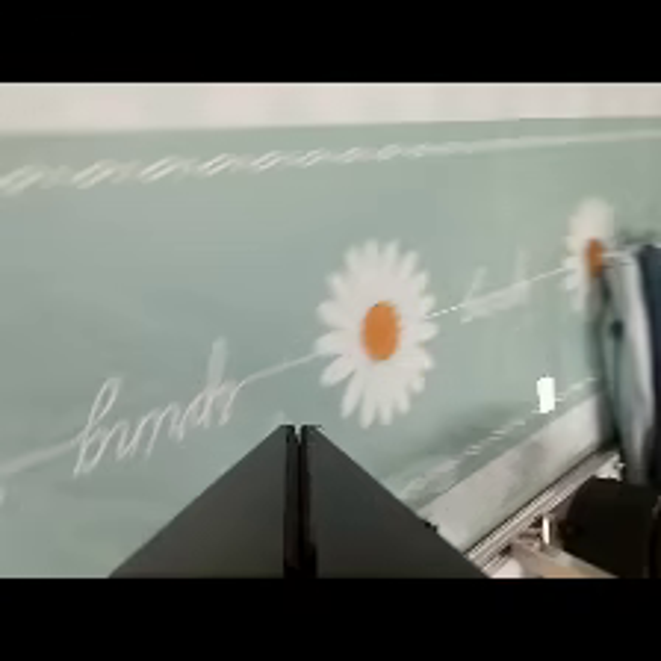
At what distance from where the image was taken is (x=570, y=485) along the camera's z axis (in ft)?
2.083

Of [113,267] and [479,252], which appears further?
[479,252]

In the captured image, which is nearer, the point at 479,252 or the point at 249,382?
the point at 249,382

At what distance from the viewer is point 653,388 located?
67.1 centimetres

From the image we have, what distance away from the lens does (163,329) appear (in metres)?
0.357

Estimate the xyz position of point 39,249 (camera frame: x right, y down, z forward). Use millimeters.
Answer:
(-118, -41, 311)

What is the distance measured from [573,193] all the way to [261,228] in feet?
1.231

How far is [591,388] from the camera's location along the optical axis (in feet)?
2.261

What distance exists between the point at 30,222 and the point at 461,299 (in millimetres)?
326

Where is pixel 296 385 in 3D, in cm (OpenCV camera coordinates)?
(-0.7, 2.6, 42.1)

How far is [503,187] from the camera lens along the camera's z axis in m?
0.564

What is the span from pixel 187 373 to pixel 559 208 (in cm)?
41.0

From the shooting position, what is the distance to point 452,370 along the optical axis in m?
0.529

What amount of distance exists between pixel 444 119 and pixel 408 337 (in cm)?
15.9

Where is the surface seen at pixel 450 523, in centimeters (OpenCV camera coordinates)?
(10.7, 13.7, 53.5)

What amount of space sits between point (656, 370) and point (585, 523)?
0.172 meters

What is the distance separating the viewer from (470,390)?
1.793ft

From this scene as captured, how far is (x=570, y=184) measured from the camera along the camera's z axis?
0.641 metres

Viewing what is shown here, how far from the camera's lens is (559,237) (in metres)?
0.631

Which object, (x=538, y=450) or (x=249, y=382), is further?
(x=538, y=450)

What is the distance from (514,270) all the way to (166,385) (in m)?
0.338
